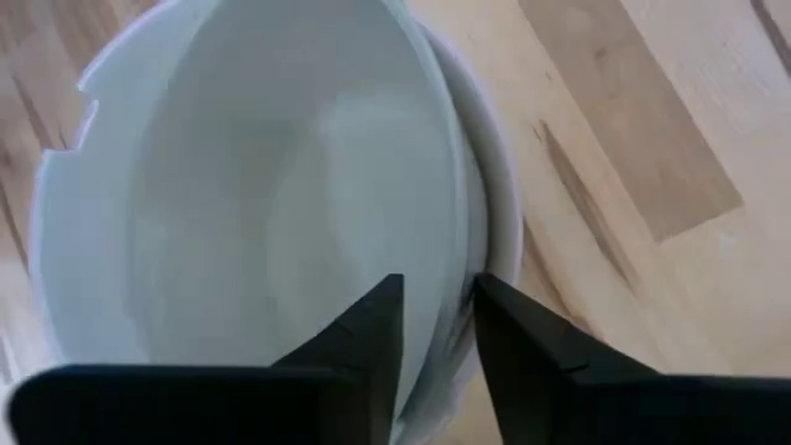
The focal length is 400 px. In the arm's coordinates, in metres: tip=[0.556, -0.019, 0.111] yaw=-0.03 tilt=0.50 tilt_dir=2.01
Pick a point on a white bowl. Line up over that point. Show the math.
White bowl: at (262, 184)
Where the gripper would land: (436, 296)
Offset right in the image ≈ -0.093 m
Offset up in the image ≈ 0.047 m
Image right, in the arm's axes = (cos(yaw), sin(yaw)) = (cos(-0.03), sin(-0.03)) = (1.000, -0.030)
Image up, in the arm's axes = (-sin(yaw), cos(yaw)) = (0.030, 1.000)
Move = offset right · image right + offset up · image up = -0.093 · (1.000, -0.030) + 0.047 · (0.030, 1.000) = (-0.092, 0.050) m
Goal = tip + move = (0.556, -0.019) + (-0.092, 0.050) = (0.464, 0.031) m
Distance to move = √((-0.092)² + 0.050²) = 0.105 m
Lined up before the move (within 0.02 m)? 0.105 ≥ 0.02, so no
